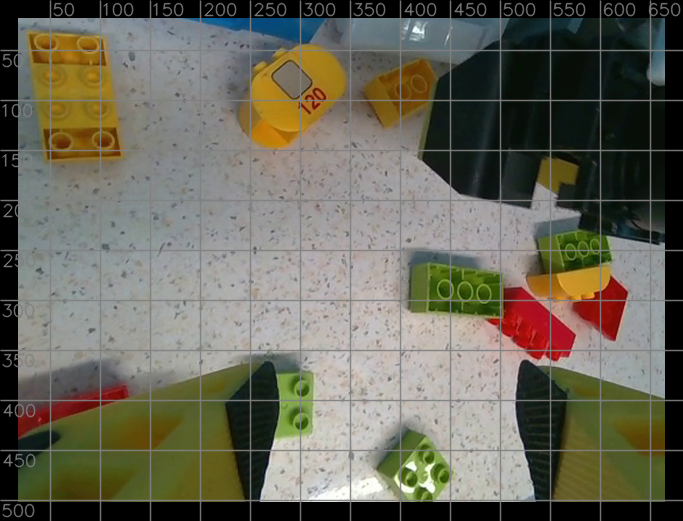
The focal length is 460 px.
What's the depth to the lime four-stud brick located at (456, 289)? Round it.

30 cm.

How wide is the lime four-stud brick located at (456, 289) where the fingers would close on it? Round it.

3 cm.

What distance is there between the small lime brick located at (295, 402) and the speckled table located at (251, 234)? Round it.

9 cm.

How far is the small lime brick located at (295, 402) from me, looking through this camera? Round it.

24 cm.

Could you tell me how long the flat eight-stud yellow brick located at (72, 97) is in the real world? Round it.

6 cm.

